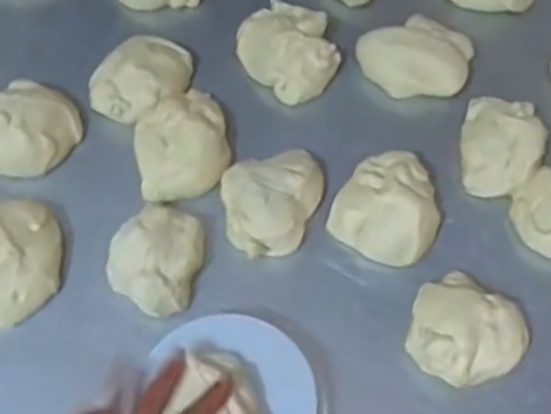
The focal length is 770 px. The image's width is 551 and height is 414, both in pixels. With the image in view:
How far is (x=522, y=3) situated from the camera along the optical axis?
0.83 m

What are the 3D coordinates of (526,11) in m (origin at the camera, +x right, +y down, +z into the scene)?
(0.280, -0.217, 0.848)

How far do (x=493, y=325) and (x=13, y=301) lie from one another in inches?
15.47

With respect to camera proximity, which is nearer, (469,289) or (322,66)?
(469,289)

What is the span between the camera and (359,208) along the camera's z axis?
0.67 metres

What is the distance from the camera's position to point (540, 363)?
630mm

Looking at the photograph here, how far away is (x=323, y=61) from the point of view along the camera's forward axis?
0.76 m

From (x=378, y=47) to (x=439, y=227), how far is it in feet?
0.64

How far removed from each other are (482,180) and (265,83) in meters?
0.24

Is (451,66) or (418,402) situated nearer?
(418,402)

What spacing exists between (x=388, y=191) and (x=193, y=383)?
24.1 cm

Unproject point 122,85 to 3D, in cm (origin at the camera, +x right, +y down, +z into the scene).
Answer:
(-14.6, -11.6, 74.1)

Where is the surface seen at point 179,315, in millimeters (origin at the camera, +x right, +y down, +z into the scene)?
(-81, 91, 650)

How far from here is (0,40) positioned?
817 mm

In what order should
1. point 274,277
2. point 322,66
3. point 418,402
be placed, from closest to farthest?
point 418,402, point 274,277, point 322,66

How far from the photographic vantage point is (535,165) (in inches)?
27.58

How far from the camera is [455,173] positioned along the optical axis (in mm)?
730

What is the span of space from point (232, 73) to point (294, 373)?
338 mm

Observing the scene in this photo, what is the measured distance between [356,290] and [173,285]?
0.518 feet

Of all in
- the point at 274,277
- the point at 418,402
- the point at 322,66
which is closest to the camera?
the point at 418,402

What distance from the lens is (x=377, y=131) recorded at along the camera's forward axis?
0.76 metres

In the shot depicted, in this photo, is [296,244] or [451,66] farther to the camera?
[451,66]

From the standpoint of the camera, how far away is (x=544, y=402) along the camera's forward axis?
0.62 meters
